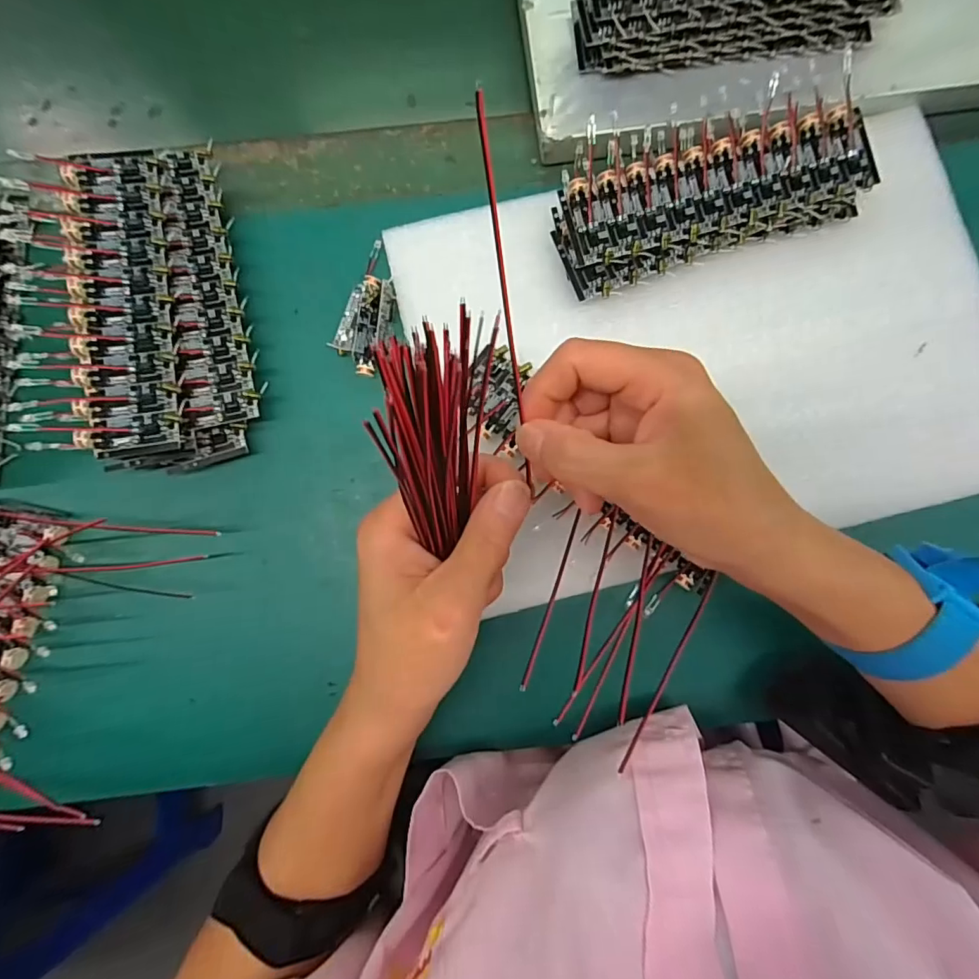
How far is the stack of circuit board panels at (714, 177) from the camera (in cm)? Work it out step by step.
Edge pixels: (551, 230), (869, 142)
Physical size ≈ 17.7 cm
Size in the image = √((869 − 551)² + (230 − 142)²) = 330 px
Focal length ≈ 500 px
Distance from the camera = focal length × physical size ÷ size in the image = 500 × 17.7 ÷ 330 = 26.8 cm
